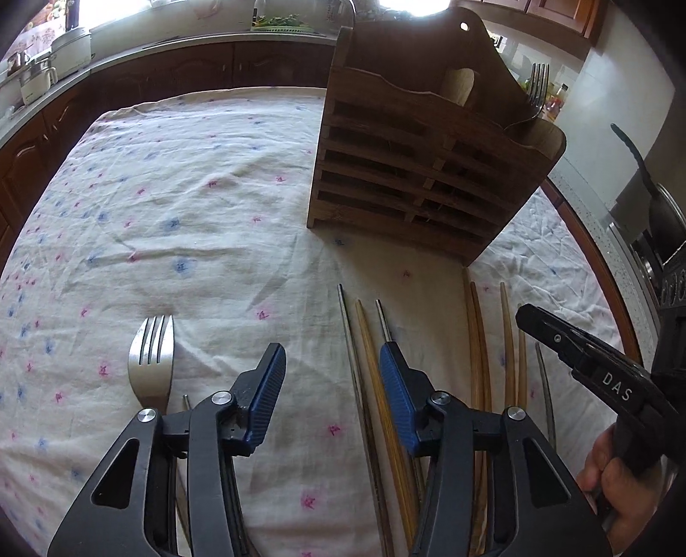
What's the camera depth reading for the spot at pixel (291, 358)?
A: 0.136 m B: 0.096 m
A: 0.136 m
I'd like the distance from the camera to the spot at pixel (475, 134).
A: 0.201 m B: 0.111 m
B: 0.111 m
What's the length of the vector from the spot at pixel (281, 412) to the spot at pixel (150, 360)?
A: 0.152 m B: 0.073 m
B: 0.073 m
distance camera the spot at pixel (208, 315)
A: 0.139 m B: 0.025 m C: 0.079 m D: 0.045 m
A: 0.139 m
